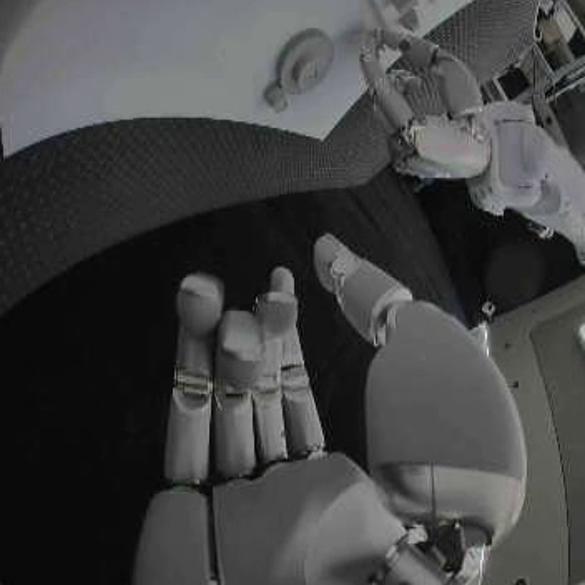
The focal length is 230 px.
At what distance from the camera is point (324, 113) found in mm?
286

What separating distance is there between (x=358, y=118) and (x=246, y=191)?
0.220 metres

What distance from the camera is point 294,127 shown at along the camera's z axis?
11.01 inches

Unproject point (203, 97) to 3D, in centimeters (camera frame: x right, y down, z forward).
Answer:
(-7.8, -13.1, 15.8)

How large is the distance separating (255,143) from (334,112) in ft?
0.421

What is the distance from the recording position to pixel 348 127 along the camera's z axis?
35.7 centimetres

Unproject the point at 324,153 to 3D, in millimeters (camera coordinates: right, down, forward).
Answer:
(56, -215, 400)

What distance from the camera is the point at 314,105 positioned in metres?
0.260

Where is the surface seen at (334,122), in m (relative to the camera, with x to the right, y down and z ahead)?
(0.060, -0.221, 0.320)

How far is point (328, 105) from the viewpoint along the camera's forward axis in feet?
0.893

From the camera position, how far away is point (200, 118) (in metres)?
0.181

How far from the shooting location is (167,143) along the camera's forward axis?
0.179 meters

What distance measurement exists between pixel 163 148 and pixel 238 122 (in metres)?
0.081

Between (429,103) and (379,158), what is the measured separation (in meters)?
0.205

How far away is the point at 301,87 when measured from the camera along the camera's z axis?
19.5 centimetres

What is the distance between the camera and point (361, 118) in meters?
0.354
